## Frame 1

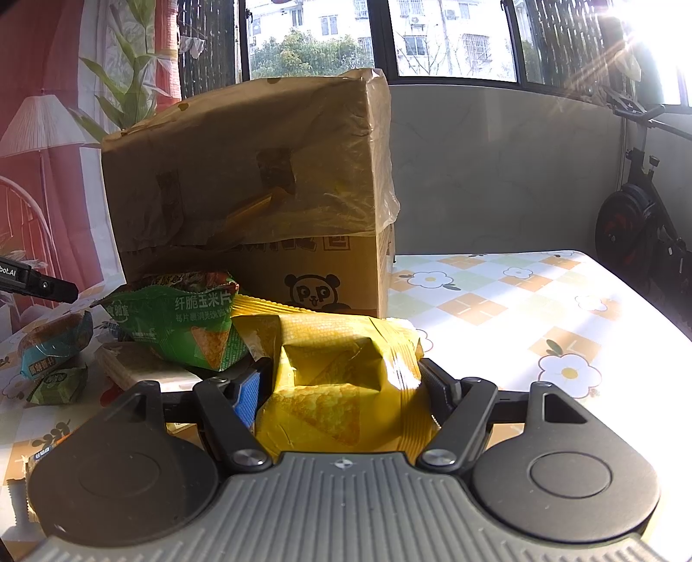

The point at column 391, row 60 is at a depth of 52.7 inches.
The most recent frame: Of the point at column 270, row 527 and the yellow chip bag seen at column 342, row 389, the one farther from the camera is the yellow chip bag seen at column 342, row 389.
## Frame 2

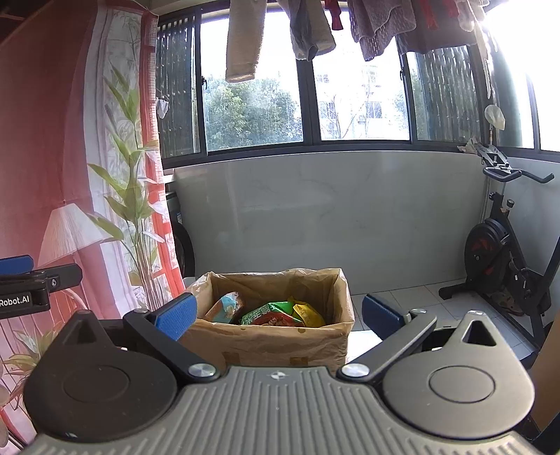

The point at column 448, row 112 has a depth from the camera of 61.1 inches.
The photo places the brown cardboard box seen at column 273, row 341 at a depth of 14.1 inches.
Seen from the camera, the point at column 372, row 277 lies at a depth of 68.0 inches.
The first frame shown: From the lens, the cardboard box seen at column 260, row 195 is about 9.3 inches away.
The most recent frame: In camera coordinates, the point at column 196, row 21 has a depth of 56.1 inches.
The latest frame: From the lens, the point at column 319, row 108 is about 62.6 inches away.
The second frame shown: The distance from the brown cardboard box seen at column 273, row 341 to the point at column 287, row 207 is 51.2 inches.
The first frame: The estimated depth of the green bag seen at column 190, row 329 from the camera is 7.8 inches.
